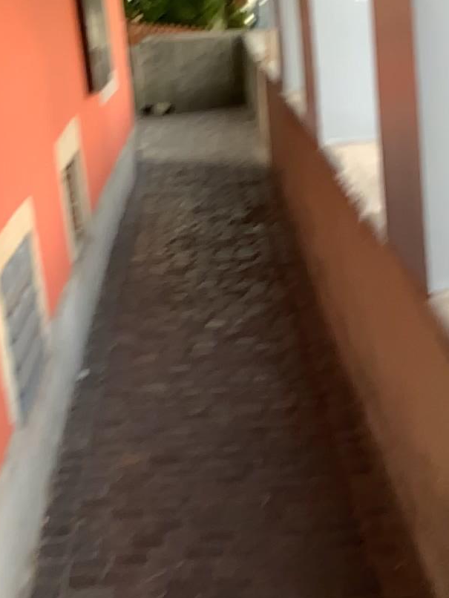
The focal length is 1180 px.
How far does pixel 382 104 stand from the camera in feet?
8.12

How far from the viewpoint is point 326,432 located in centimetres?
368

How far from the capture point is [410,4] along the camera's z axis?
7.84 ft

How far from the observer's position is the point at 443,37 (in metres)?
2.36

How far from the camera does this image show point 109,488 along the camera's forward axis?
134 inches

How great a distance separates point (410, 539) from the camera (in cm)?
270

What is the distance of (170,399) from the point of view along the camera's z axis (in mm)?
4093

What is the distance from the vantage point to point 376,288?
3.22 metres

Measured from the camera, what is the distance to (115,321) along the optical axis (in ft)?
16.5
